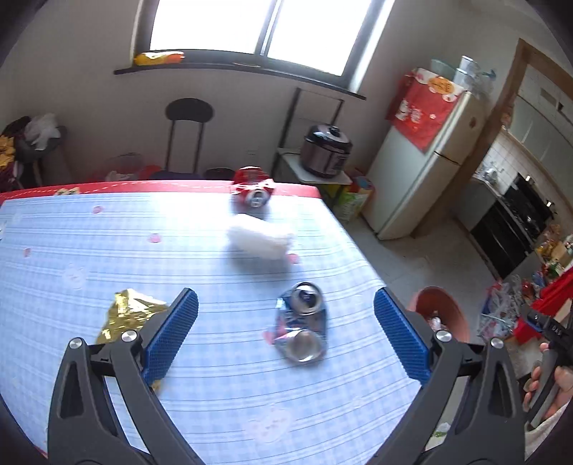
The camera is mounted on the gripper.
Find the depth of the red can at x=253, y=191.
(A) 45.3 centimeters (B) 86.6 centimeters (C) 12.4 centimeters (D) 23.7 centimeters
(A) 45.3 centimeters
does the gold wrapper at x=125, y=315 sit closer to the lens than the bench at x=107, y=250 does
(A) No (B) Yes
(B) Yes
Find the depth of point x=143, y=219.
(A) 24.7 centimeters (B) 38.1 centimeters
(B) 38.1 centimeters
Is point x=299, y=188 further away from the camera than the crushed silver can at x=303, y=324?
(A) No (B) Yes
(B) Yes
Give me the depth of the white crumpled wad at x=260, y=241.
(A) 11.2 centimeters (B) 6.1 centimeters (C) 20.5 centimeters (D) 37.5 centimeters
(D) 37.5 centimeters
